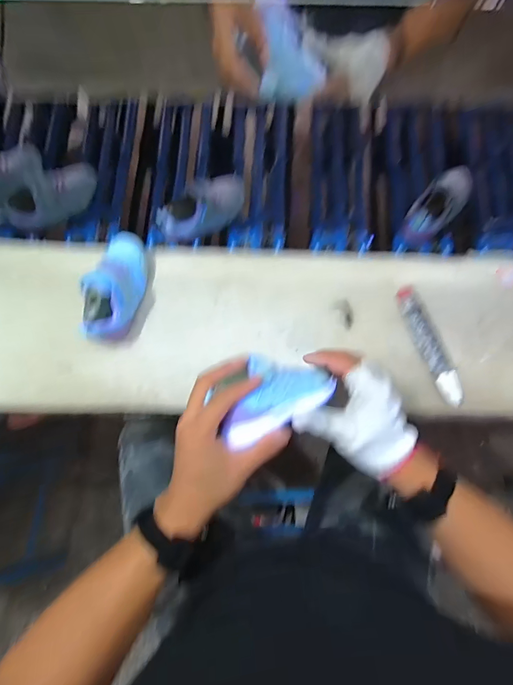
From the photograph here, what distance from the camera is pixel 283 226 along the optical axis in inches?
24.64

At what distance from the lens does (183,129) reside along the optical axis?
2.207ft

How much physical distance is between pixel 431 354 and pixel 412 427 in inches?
4.87

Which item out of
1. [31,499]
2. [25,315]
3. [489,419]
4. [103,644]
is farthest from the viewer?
[31,499]

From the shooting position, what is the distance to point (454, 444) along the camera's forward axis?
112.9cm

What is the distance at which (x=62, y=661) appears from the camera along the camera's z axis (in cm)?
30.6

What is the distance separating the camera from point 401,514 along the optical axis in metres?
0.411

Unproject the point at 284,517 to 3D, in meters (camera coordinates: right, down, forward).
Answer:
(0.067, 0.426, 0.898)

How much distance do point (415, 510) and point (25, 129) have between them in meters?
0.841

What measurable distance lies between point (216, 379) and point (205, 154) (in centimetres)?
47.7

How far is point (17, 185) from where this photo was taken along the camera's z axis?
0.587m

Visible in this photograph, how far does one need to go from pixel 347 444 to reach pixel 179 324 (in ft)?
0.919

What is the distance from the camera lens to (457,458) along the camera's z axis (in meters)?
1.111

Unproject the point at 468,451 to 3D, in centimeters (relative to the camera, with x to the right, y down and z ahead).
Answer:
(65.0, 33.2, 111.3)

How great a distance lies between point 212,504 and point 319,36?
0.631m

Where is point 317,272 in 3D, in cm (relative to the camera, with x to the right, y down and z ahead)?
(8.9, -10.2, 53.5)

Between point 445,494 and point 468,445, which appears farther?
point 468,445

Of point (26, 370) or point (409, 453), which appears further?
point (26, 370)

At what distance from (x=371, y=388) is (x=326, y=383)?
0.054m

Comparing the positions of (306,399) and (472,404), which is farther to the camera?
(472,404)

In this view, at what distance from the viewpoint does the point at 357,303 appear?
1.706ft

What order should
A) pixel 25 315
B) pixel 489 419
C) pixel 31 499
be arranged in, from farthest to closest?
pixel 31 499
pixel 25 315
pixel 489 419

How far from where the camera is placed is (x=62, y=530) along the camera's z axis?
1.153 meters
